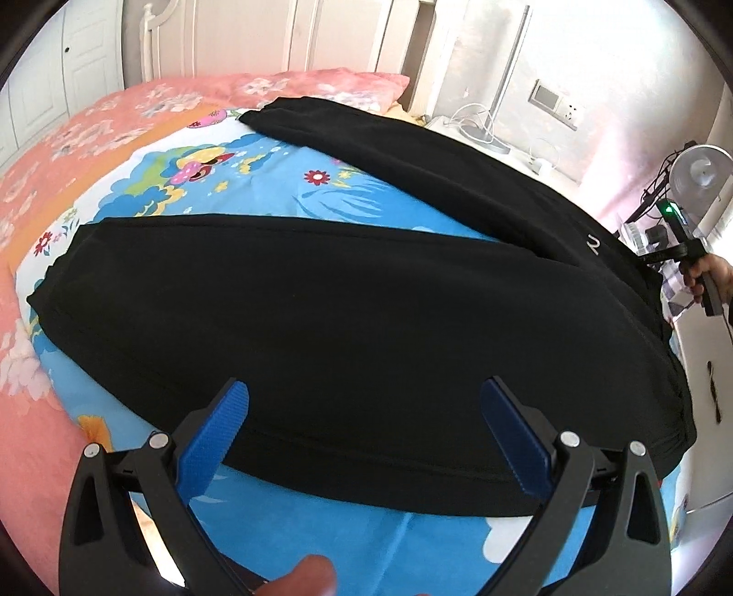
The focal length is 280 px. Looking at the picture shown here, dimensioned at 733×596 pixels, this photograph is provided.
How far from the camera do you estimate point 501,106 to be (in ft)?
2.015

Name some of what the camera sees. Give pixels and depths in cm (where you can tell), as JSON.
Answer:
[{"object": "wall socket", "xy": [556, 103], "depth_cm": 52.4}, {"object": "pants", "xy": [347, 312], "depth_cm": 19.6}, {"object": "small pale logo", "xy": [594, 246], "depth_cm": 34.0}, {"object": "white bedframe", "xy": [151, 41]}, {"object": "pink floral quilt", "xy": [68, 137]}, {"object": "white fan", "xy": [701, 174]}]

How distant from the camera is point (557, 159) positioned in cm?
65.0

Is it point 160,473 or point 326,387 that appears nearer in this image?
point 160,473

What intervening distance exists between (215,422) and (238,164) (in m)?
0.361

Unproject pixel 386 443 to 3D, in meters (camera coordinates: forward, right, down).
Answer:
(0.151, 0.011, 0.082)

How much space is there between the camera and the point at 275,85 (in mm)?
555

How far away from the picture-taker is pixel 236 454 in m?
0.135

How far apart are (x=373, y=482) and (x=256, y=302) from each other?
0.141 meters

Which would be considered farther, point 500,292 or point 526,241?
point 526,241

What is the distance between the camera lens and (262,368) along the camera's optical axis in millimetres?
162

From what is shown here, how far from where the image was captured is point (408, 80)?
61.7cm

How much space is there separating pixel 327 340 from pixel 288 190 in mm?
192

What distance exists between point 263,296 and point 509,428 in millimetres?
173

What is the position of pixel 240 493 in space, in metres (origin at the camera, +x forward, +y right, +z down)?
(0.128, -0.075, 0.113)

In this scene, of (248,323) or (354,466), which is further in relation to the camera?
(248,323)

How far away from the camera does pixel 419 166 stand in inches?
13.52

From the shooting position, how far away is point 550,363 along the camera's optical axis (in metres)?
0.192
